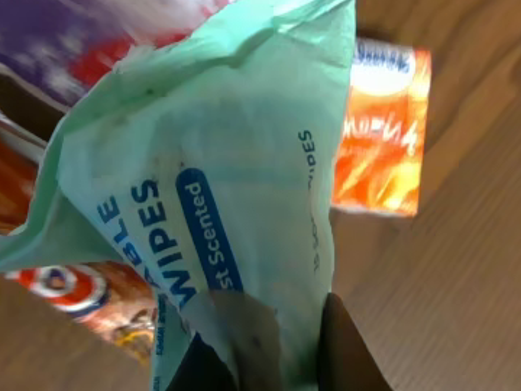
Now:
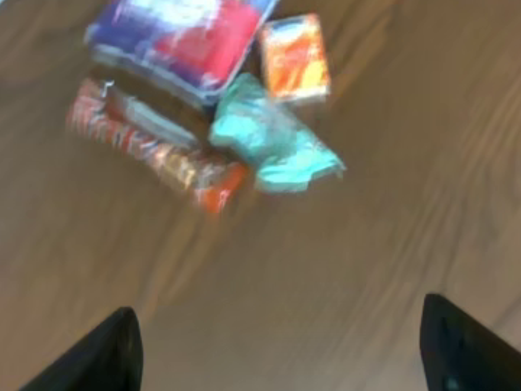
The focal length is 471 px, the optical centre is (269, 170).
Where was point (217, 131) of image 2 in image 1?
hidden
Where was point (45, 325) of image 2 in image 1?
out of view
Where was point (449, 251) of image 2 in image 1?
out of view
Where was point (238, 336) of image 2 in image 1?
out of view
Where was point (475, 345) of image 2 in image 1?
on the gripper
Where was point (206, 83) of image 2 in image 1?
hidden
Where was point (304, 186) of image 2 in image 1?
hidden
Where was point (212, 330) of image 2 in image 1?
out of view
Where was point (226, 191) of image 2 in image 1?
out of view
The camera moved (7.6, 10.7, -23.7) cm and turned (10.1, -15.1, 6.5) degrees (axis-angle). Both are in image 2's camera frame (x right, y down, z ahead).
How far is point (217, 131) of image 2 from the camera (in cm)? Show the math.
In image 1: hidden, so can't triangulate
Depth ~ 40.0 cm
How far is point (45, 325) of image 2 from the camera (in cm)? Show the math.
In image 1: out of view, so can't triangulate
Depth ~ 40.3 cm
